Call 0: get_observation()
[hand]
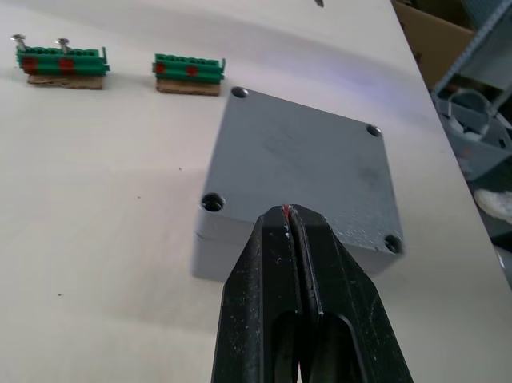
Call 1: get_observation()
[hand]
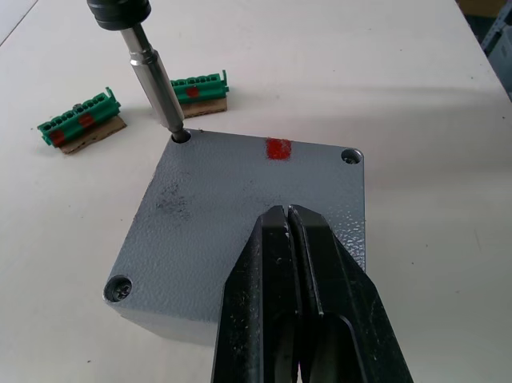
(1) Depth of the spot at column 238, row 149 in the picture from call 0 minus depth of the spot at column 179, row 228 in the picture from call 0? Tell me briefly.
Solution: -0.034 m.
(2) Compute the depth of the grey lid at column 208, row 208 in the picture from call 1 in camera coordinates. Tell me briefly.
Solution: 0.109 m from the camera.
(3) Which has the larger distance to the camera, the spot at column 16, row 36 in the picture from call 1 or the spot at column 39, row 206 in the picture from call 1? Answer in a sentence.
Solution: The spot at column 16, row 36 in the picture from call 1, it's more distant.
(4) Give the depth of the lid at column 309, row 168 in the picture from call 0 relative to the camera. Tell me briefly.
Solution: Somewhere near 0.128 m.
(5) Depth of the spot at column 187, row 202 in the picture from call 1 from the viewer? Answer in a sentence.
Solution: It's about 0.110 m away.
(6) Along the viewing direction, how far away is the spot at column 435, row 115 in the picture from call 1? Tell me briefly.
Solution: Somewhere near 0.212 m.
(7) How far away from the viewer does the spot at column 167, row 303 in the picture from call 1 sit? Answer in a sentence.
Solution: It's 0.091 m away.
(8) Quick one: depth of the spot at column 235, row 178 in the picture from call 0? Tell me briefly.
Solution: 0.116 m, roughly.
